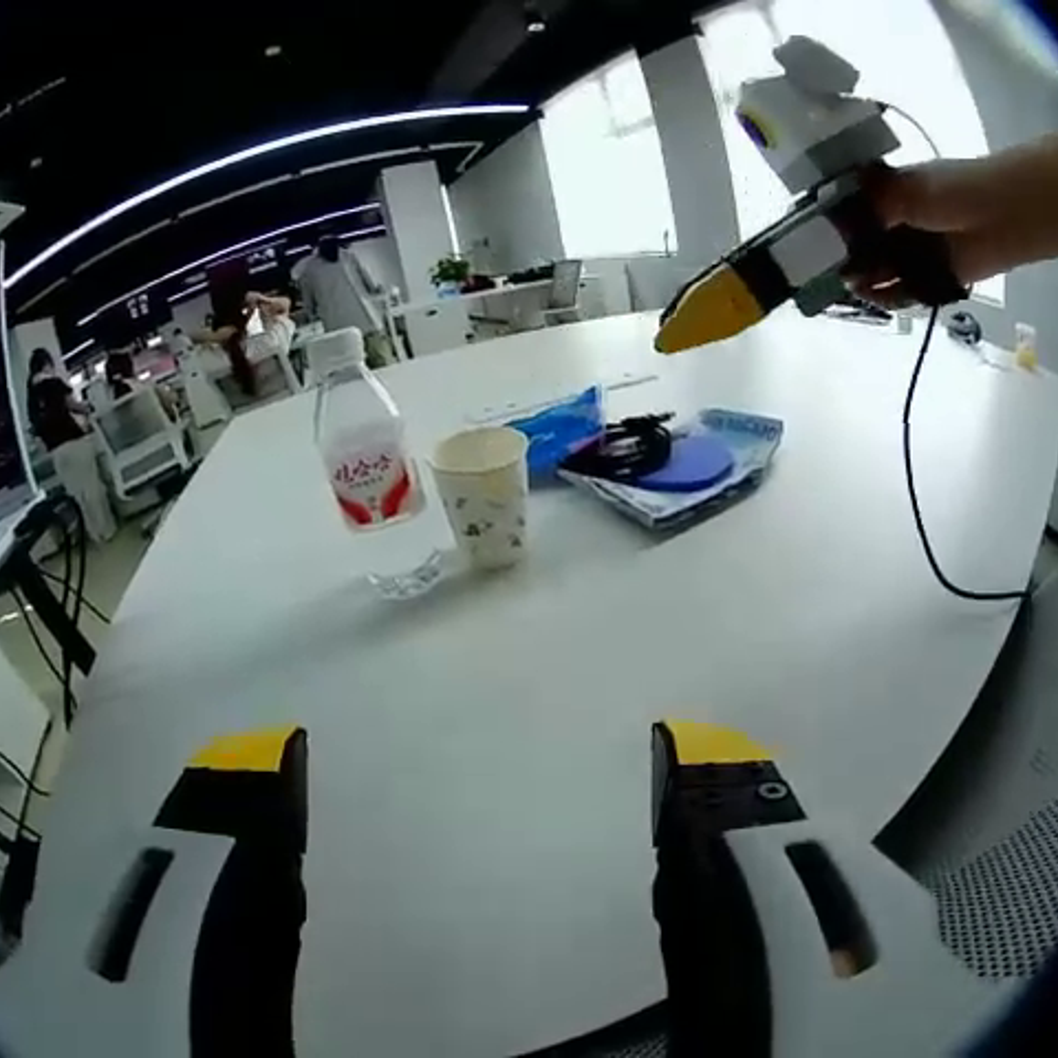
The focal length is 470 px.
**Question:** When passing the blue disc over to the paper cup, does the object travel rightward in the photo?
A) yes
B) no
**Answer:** B

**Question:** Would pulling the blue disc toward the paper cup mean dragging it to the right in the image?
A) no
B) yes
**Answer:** A

